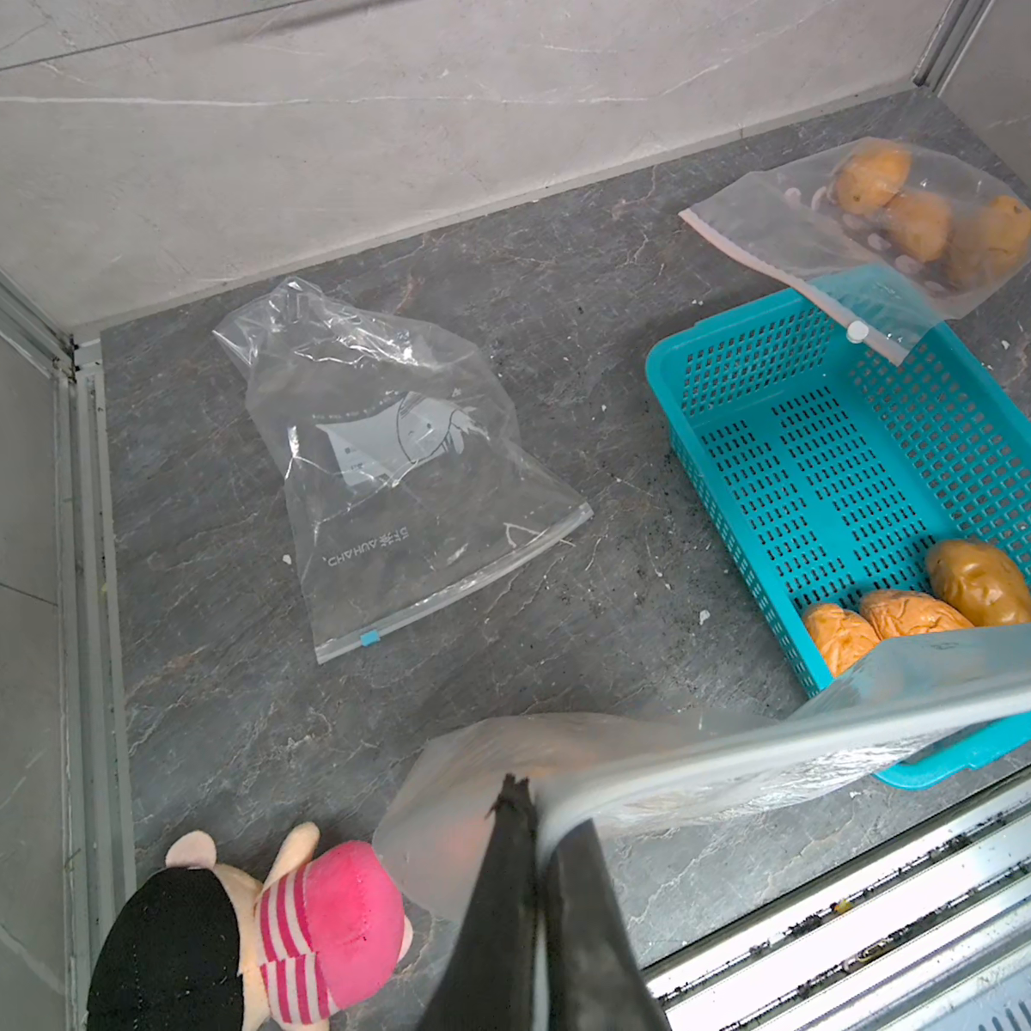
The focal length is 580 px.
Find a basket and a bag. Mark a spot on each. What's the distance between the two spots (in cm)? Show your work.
Basket: at (851, 460), depth ≈ 56.2 cm
Bag: at (422, 503), depth ≈ 54.8 cm
Gap in the image plane ≈ 41.8 cm
Depth gap = 56.2 - 54.8 = 1.4 cm
Total distance = √(gap in the image plane² + depth gap²) = √(41.8² + 1.4²) = 41.8 cm
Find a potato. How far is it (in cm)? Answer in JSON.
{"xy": [978, 582], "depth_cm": 45.9}
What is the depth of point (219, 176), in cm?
59.0
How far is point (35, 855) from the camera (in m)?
0.448
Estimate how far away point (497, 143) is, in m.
0.673
